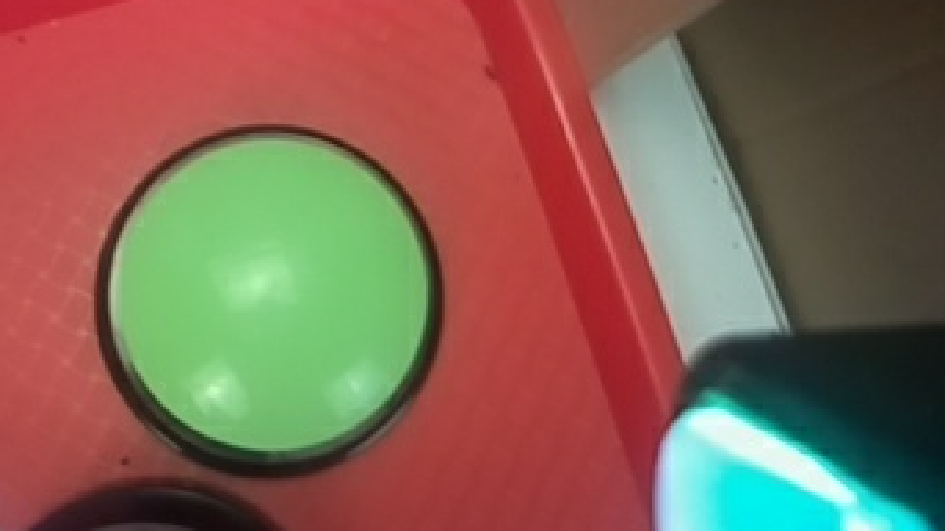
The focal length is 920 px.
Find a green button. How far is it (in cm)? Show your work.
Location: (269, 291)
Opposite edges: (170, 166), (372, 436)
Span in the image = sqrt((372 - 170)^2 + (436 - 166)^2) = 337 px
Actual span ≈ 7.8 cm
Distance from the camera = focal length * actual span / span in the image = 920 * 7.8 / 337 = 21.3 cm
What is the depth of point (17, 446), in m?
0.230
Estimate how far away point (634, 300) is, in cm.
23.5
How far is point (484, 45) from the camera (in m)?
0.264
